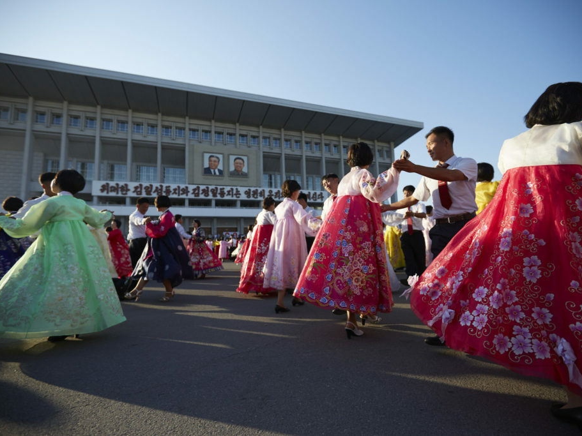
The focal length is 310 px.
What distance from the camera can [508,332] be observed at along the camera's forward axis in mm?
1403

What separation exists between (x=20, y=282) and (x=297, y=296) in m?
2.31

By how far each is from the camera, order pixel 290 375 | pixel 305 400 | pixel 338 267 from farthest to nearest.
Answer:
1. pixel 338 267
2. pixel 290 375
3. pixel 305 400

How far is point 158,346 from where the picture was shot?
8.77ft

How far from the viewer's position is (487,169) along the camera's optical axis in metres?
3.56

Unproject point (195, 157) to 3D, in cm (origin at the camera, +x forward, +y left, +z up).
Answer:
(3271, 991, 631)

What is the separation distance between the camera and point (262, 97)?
33.4 m

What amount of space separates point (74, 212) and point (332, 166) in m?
39.0

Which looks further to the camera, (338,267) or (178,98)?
(178,98)

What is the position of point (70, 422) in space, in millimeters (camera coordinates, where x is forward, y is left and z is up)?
(1508, 1035, -963)

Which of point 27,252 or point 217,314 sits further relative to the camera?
point 217,314

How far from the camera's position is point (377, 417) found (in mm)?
1406

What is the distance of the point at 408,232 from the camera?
6.15m

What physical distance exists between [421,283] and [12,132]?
3726cm

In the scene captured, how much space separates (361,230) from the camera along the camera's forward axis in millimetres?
2807

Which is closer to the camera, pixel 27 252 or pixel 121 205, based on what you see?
pixel 27 252

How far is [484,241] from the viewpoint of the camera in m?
1.73

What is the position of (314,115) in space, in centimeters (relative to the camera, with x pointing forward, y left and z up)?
(3594, -279, 1187)

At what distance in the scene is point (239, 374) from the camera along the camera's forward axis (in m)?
1.98

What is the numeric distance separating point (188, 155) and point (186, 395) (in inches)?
1308

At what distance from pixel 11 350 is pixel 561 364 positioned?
12.3ft

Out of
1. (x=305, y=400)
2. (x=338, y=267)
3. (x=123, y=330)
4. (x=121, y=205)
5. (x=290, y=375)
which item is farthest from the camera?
(x=121, y=205)

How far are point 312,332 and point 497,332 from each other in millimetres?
1783
